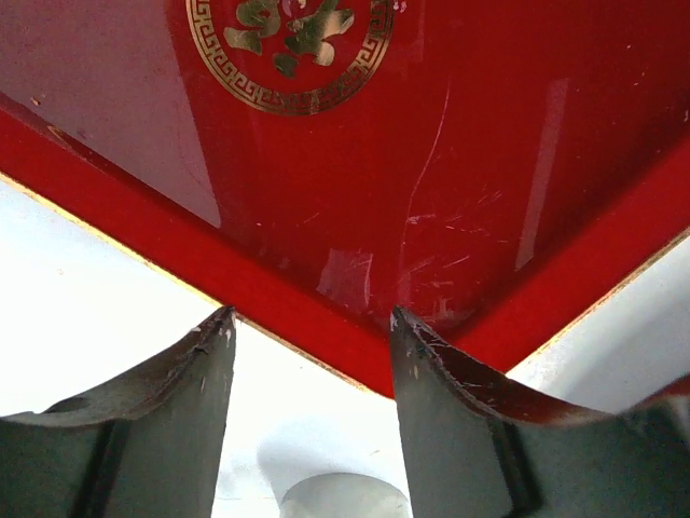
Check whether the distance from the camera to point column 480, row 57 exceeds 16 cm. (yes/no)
No
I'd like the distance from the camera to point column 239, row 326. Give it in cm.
17.6 cm
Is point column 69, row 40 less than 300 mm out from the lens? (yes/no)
Yes
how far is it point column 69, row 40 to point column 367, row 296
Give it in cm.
11.9 cm
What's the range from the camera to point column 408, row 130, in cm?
13.6 cm
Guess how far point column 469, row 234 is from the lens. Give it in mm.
151 mm
